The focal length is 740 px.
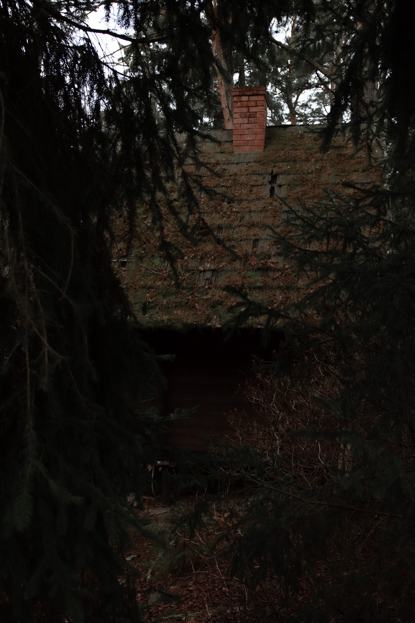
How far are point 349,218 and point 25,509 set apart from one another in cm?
407

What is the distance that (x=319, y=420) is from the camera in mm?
6458

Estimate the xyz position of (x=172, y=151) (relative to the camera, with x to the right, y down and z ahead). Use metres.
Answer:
(-0.20, -0.89, 4.10)

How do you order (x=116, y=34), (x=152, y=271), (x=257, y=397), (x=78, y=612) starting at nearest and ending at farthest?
(x=78, y=612)
(x=116, y=34)
(x=257, y=397)
(x=152, y=271)

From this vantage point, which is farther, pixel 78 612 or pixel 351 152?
pixel 351 152

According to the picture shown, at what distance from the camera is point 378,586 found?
16.7 feet

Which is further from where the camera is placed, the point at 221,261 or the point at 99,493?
the point at 221,261

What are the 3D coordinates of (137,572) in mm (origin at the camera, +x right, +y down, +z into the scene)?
(-249, 923, 2681)

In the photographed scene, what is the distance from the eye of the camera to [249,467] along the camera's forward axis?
669cm

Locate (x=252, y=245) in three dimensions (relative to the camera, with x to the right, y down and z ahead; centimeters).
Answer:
(60, -88, 980)

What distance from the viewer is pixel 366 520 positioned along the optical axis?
5.17 m

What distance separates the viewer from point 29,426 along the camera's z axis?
218cm

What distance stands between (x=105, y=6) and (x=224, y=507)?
486 cm

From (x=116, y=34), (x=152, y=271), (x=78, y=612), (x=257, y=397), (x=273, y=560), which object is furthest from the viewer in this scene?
(x=152, y=271)

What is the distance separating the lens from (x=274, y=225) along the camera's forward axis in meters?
9.73

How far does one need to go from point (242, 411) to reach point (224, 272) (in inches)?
80.2

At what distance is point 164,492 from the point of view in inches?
379

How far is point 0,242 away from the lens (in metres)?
2.65

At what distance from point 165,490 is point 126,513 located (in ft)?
24.3

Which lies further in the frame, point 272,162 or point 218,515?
point 272,162

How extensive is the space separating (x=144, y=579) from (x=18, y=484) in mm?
5064

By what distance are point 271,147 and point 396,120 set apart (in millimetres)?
7605

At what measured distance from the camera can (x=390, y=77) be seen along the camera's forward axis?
149 inches
